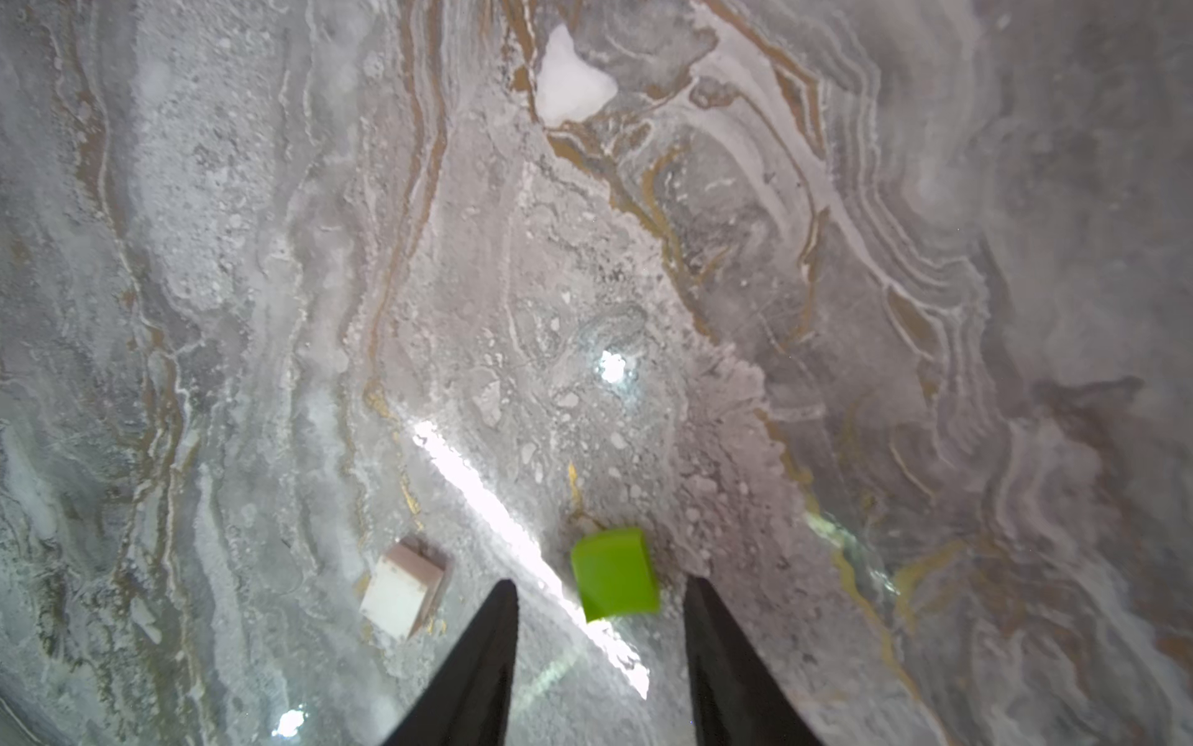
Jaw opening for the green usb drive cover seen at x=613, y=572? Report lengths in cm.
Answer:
1.9 cm
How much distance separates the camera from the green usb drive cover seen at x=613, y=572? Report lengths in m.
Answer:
0.099 m
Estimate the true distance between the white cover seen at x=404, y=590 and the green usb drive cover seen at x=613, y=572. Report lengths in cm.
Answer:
5.6 cm
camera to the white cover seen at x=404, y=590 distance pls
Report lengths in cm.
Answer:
11.0 cm
